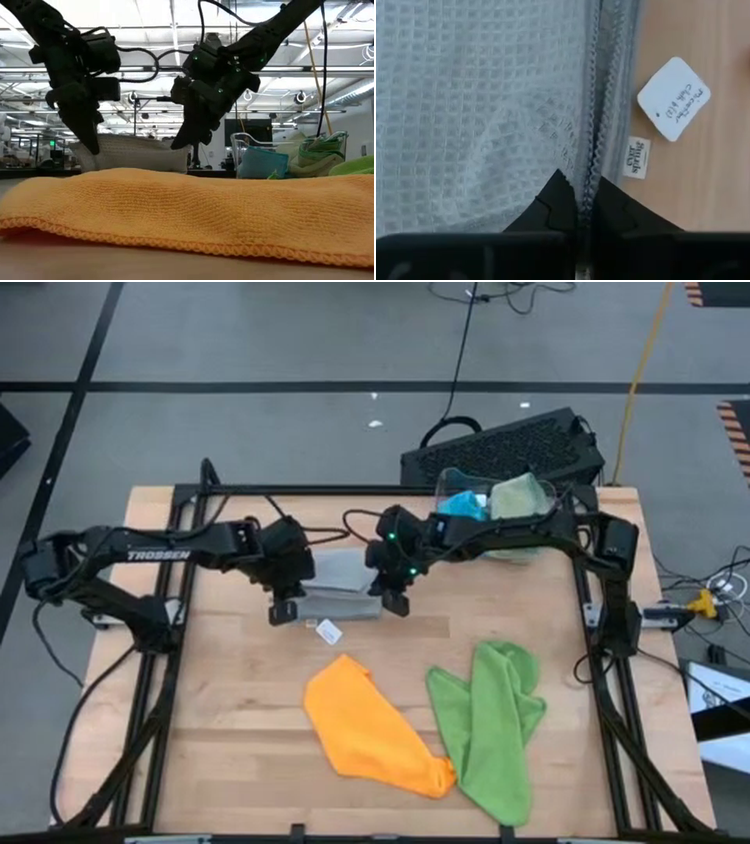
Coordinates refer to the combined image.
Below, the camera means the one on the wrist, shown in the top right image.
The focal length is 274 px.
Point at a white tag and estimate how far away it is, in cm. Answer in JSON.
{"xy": [673, 97], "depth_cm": 16.1}
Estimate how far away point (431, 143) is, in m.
0.141
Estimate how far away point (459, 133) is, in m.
0.144
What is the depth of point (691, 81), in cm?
16.4
